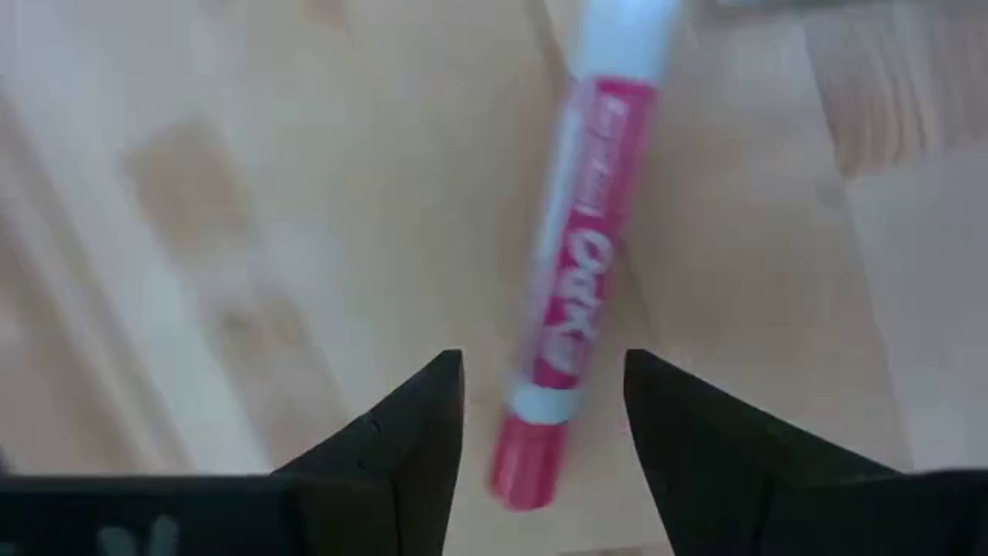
Input: Left or right: where is the pink marker relative to the jaws? Reply in plain English.
Output: Right for the pink marker.
Input: What's the along-axis gap between the gripper tips and the pink marker? Answer in metres. Reply in plain English.
Output: About 0.006 m.
